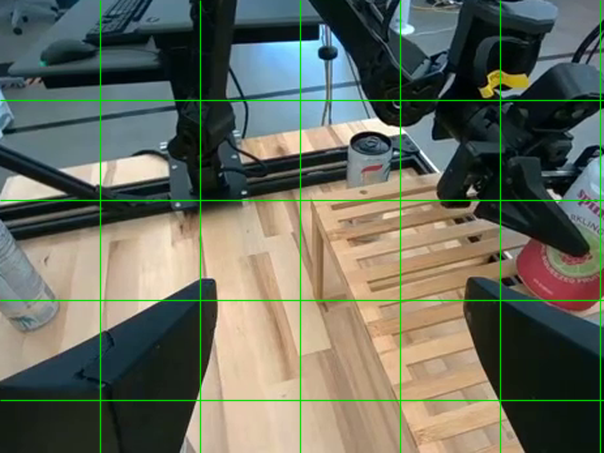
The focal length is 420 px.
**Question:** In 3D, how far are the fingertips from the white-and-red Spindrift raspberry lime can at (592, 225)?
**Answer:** 25 cm

